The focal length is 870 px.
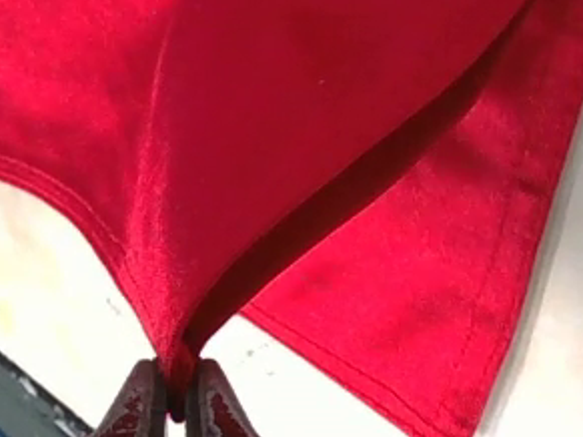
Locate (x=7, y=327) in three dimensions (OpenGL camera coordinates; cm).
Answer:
(-12.7, -4.8, -37.3)

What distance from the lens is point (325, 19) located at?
0.165 meters

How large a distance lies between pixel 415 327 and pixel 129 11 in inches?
3.90

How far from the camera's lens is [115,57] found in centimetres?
21.5

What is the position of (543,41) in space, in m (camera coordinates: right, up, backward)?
(0.040, 0.028, -0.144)

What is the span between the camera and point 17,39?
232 mm

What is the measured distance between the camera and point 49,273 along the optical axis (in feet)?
1.043

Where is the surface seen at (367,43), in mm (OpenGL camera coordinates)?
(13, 31, -160)

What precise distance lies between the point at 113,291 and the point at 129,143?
0.080 meters

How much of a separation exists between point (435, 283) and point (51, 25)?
12.1 cm

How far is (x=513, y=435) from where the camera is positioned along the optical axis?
0.614ft

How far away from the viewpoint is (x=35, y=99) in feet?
0.778

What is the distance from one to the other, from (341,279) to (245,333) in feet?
0.171

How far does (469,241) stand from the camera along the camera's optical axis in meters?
0.171

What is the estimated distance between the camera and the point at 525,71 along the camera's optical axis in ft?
0.487

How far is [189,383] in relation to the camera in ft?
0.415
